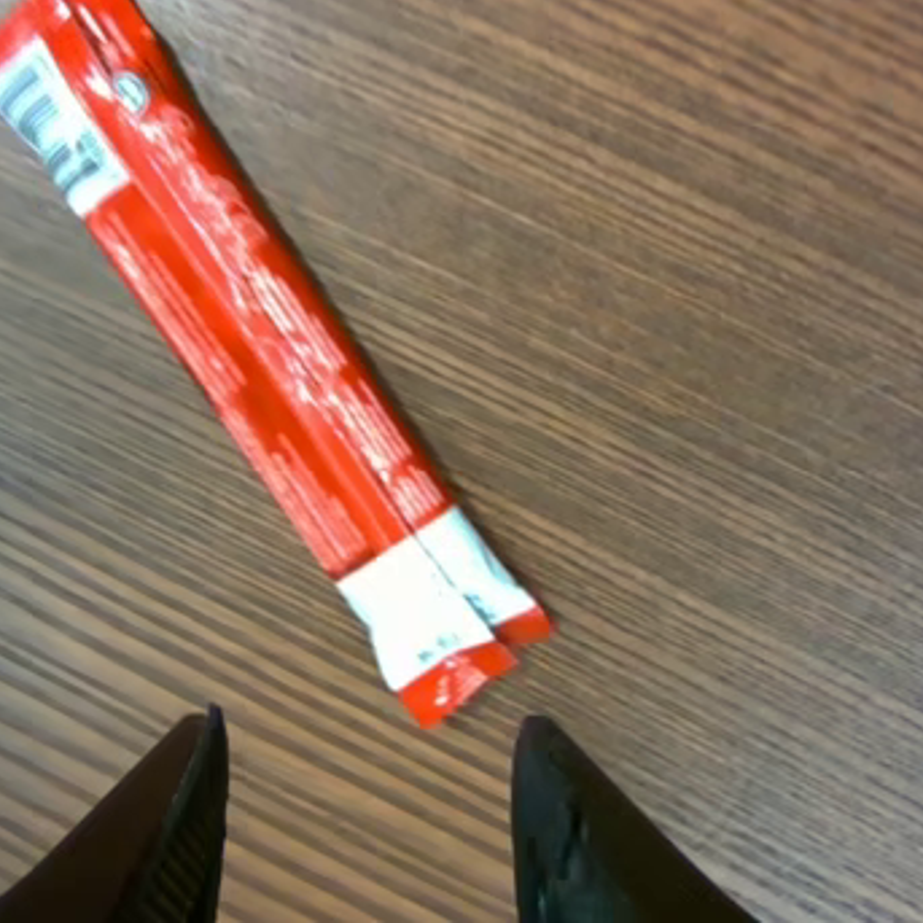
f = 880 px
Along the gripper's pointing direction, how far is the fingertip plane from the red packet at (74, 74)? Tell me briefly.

About 4.0 inches.

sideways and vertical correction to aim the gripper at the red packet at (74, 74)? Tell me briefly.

It needs 2.2 inches to the left and 2.6 inches up.

